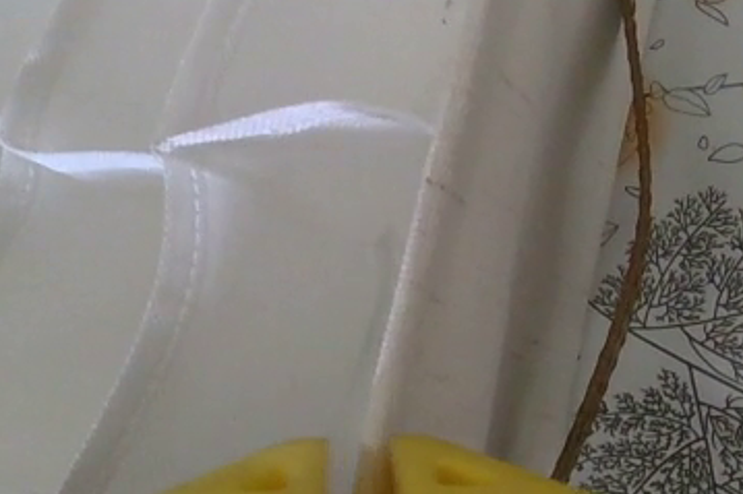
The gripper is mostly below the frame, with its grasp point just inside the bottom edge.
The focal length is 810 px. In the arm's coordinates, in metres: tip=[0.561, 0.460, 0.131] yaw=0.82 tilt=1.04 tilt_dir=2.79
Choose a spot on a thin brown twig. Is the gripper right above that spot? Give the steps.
Thin brown twig: pixel (644, 176)
Going straight down, the gripper lands at: (382, 478)
Error right in the picture ≈ 0.018 m
Error up in the picture ≈ 0.074 m
Picture right, in the arm's axes = (cos(yaw), sin(yaw)) = (cos(0.82), sin(0.82)) = (0.682, 0.731)
Picture up, in the arm's axes = (-sin(yaw), cos(yaw)) = (-0.731, 0.682)
Move = error right * picture right + error up * picture up = 0.018 * (0.682, 0.731) + 0.074 * (-0.731, 0.682) = (-0.042, 0.064) m
Target = tip + move = (0.561, 0.460) + (-0.042, 0.064) = (0.519, 0.524) m
Length of the move = sqrt((-0.042)^2 + 0.064^2) = 0.077 m
Lined up (within 0.02 m)? 0.077 >= 0.02, so no
